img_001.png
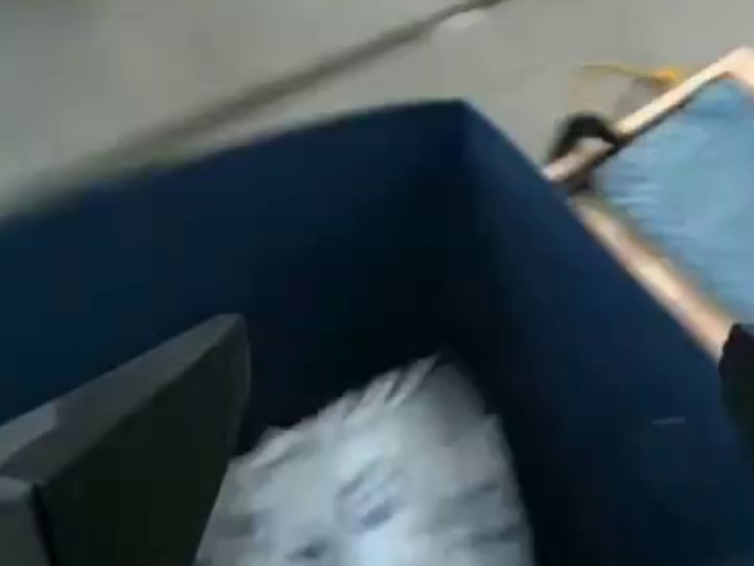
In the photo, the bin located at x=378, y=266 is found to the left of the gripper.
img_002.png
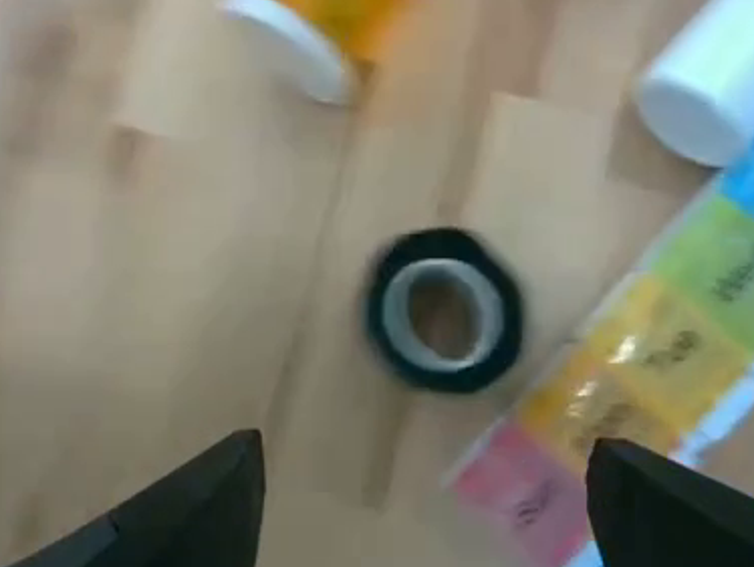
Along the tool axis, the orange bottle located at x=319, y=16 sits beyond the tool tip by 141 mm.
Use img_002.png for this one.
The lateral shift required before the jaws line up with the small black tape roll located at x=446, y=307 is 20 mm right.
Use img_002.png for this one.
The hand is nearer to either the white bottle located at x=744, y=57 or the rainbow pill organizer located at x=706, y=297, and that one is the rainbow pill organizer.
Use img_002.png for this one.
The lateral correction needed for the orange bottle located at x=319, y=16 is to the left.
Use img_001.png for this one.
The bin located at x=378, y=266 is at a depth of 423 mm.
